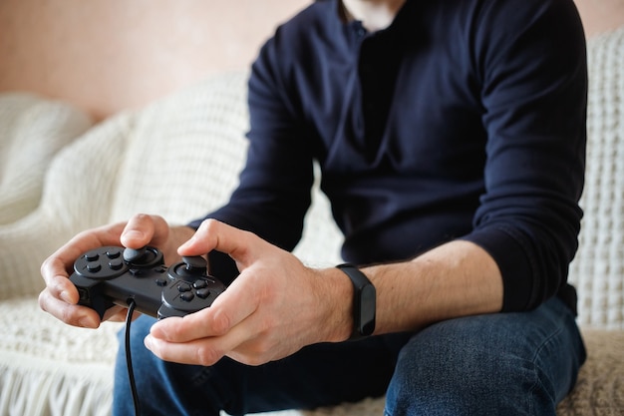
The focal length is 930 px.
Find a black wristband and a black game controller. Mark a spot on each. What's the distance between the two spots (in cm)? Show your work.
Black wristband: at (361, 301), depth: about 87.0 cm
Black game controller: at (144, 282), depth: about 81.8 cm
Gap across the image: about 19.5 cm
Depth gap = 87.0 - 81.8 = 5.2 cm
Total distance = sqrt(gap across the image^2 + depth gap^2) = sqrt(19.5^2 + 5.2^2) = 20.2 cm
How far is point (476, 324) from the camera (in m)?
0.888
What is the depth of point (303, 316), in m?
0.816
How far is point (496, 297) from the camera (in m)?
0.927
